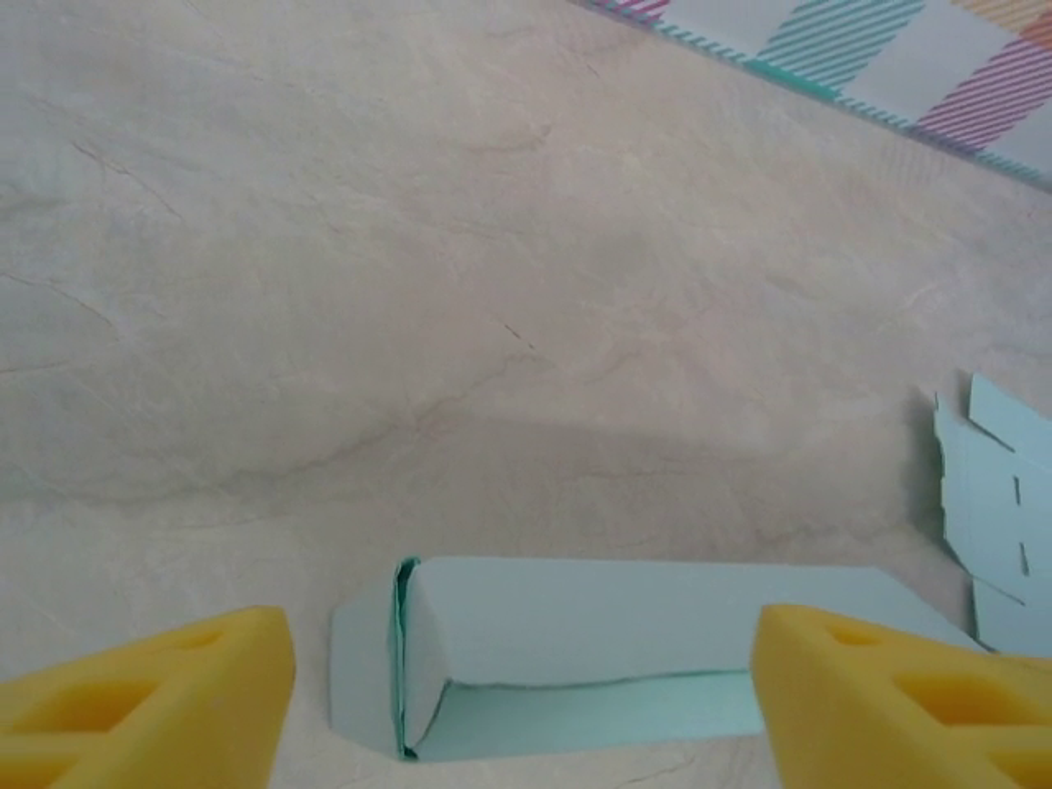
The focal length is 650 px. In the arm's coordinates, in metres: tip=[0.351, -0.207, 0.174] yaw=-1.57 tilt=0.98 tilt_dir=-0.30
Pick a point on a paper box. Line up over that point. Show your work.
Paper box: at (469, 658)
Where the gripper would land: (446, 659)
Gap right in the image ≈ 0.004 m
Gap up in the image ≈ 0.000 m
Image right, in the arm's axes = (cos(yaw), sin(yaw)) = (cos(-1.57), sin(-1.57)) = (0.001, -1.000)
Image up, in the arm's axes = (-sin(yaw), cos(yaw)) = (1.000, 0.001)
Move = gap right · image right + gap up · image up = 0.004 · (0.001, -1.000) + 0.000 · (1.000, 0.001) = (0.000, -0.004) m
Goal = tip + move = (0.351, -0.207) + (0.000, -0.004) = (0.351, -0.211) m
Length of the move = √(0.000² + (-0.004)²) = 0.004 m
Lined up before moving (within 0.02 m)? 0.004 < 0.02, so yes
